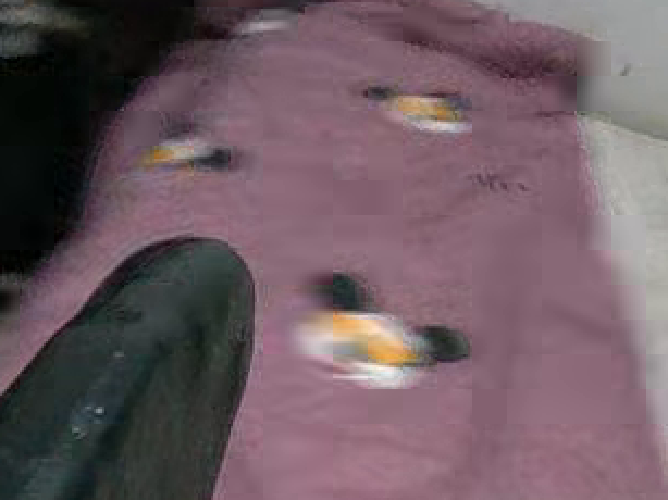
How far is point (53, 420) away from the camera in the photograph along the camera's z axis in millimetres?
68

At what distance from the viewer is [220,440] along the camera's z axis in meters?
0.099

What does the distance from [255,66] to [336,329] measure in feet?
1.589

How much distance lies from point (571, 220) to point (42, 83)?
665 mm

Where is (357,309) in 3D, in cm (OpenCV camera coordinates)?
(2.2, 4.9, 75.1)

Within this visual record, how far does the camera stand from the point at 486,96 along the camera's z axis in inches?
47.38

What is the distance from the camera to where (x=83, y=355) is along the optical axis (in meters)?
0.074

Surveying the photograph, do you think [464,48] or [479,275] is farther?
[464,48]

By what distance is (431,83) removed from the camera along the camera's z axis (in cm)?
118.5

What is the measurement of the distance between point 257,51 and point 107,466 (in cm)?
111.3

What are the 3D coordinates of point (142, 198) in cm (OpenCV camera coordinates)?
(-16.7, -4.7, 83.3)

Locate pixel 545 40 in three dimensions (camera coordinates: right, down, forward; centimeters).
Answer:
(30.7, -30.8, 126.3)

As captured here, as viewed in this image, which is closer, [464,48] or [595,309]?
[595,309]

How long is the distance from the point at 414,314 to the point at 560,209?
0.306m

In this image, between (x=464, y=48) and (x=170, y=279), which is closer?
(x=170, y=279)

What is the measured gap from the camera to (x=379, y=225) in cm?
87.0

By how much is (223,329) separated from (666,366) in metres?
0.817

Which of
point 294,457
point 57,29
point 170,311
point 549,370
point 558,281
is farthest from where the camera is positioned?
point 57,29

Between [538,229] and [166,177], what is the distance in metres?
0.383

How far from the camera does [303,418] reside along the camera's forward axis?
0.622 meters

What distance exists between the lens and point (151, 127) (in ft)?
3.950

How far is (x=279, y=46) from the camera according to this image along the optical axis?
1.165 metres

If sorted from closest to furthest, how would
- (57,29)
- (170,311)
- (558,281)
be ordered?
(170,311) < (558,281) < (57,29)
